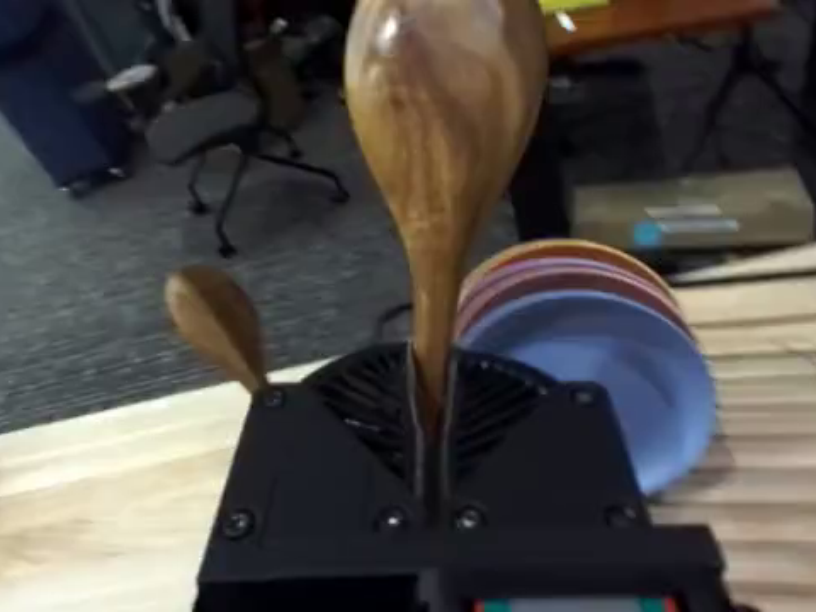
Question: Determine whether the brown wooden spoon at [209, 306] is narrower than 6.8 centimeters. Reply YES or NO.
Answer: YES

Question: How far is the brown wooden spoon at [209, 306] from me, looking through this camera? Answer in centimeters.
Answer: The depth is 40.7 centimeters.

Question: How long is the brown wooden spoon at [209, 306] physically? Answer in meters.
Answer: 0.085 meters, roughly.

